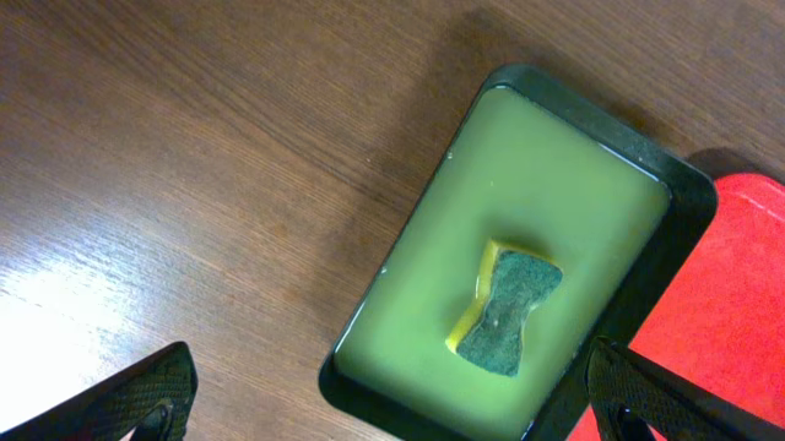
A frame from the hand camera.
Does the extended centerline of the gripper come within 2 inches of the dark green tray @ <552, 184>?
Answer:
No.
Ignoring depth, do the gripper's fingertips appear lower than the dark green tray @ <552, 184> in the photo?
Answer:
Yes.
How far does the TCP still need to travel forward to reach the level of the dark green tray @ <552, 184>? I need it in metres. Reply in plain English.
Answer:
The forward offset of the dark green tray @ <552, 184> from the gripper's fingertips along the tool axis is 0.217 metres.
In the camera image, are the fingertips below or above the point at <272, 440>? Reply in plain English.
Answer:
The fingertips appear above the point at <272, 440> in the camera image.
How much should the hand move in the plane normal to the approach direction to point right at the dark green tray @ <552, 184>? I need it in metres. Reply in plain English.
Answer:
Aligning the claw with the dark green tray @ <552, 184> in the gripper's own frame takes 0.123 metres right and 0.037 metres down.
